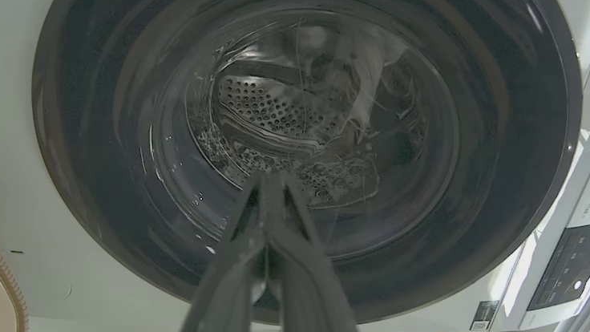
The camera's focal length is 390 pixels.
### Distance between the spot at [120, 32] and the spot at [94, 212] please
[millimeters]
roughly 200 mm

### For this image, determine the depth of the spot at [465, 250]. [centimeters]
Roughly 43.4 cm.

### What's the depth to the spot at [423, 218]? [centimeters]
44.3 cm or so.

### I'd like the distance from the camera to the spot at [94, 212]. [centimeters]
Its depth is about 40.0 cm.

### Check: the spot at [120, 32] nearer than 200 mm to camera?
No.

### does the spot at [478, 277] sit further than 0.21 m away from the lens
Yes.

